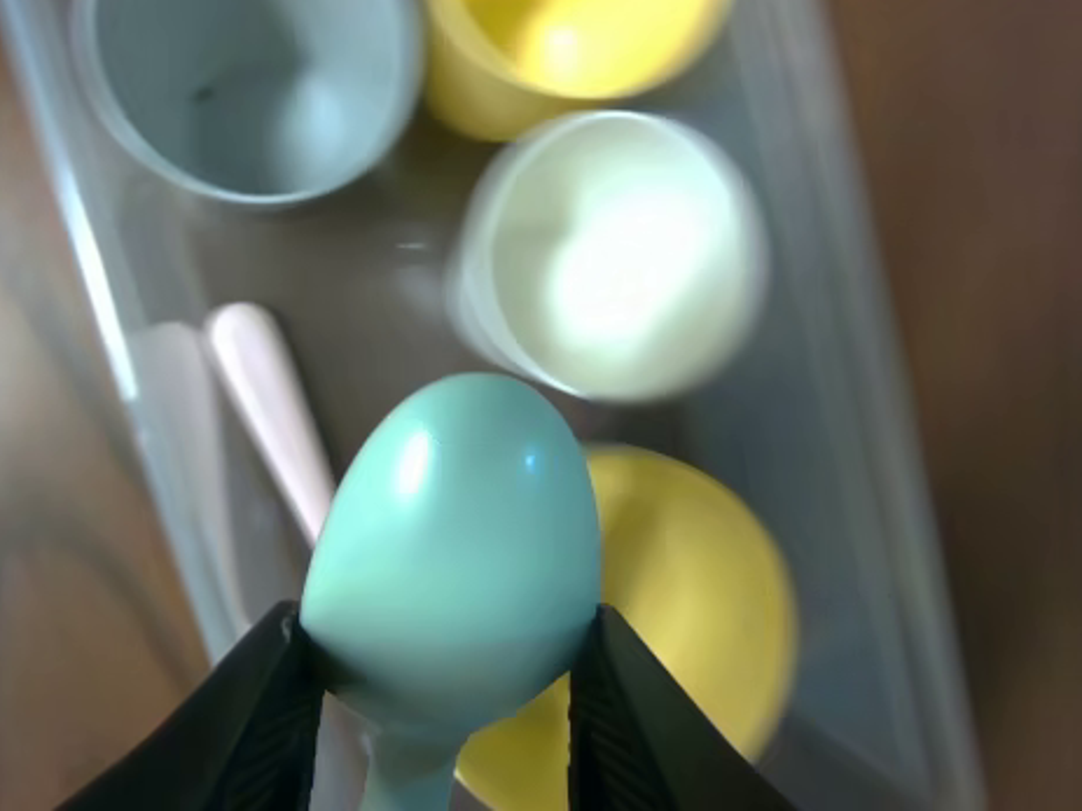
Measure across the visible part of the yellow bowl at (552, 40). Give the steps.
Real size ≈ 7.0 cm
Edges: (431, 54), (697, 54)
Apparent size = 697 - 431 = 266 px
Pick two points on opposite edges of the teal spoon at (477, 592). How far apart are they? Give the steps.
Real size ≈ 3.4 cm
Edges: (304, 592), (599, 592)
Apparent size = 599 - 304 = 295 px
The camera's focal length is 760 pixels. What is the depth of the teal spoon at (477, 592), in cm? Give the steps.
Depth = focal length × real size / apparent size = 760 × 3.4 / 295 = 8.8 cm
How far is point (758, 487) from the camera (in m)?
0.307
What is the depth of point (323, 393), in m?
0.272
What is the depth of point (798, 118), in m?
0.300
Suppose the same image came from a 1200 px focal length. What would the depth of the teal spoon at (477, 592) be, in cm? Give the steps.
Depth = focal length × real size / apparent size = 1200 × 3.4 / 295 = 13.8 cm
